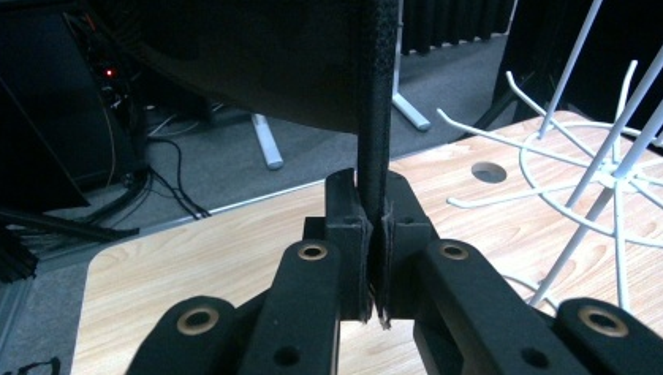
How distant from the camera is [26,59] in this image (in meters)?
1.044

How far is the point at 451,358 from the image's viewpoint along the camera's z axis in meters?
0.067

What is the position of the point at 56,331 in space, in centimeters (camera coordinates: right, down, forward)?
(-81.3, 42.6, 100.5)

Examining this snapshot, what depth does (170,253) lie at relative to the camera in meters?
0.426

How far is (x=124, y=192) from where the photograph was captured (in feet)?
4.674

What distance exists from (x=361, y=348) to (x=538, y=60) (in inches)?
56.12

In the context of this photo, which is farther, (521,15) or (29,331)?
(521,15)

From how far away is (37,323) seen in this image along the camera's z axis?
1.024 meters

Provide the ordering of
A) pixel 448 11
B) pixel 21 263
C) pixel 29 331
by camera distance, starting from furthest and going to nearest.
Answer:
pixel 448 11, pixel 21 263, pixel 29 331

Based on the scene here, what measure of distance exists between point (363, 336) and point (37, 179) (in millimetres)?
1251

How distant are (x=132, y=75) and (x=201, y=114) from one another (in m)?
0.361

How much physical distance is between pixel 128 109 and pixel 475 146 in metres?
1.540

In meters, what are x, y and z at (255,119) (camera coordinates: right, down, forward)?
(-0.385, -0.345, 1.743)

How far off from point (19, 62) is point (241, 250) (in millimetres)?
1140

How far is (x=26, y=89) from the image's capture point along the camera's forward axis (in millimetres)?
1089

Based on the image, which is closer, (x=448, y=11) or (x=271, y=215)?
(x=271, y=215)

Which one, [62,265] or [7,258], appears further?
[62,265]

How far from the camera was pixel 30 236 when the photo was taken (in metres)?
1.176

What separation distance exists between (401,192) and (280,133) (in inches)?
65.48

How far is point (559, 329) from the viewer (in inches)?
2.27

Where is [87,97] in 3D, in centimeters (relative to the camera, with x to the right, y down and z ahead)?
(-83.4, -30.9, 116.4)

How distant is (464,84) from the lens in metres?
1.967

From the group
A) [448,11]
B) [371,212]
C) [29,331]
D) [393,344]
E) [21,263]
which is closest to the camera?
[371,212]
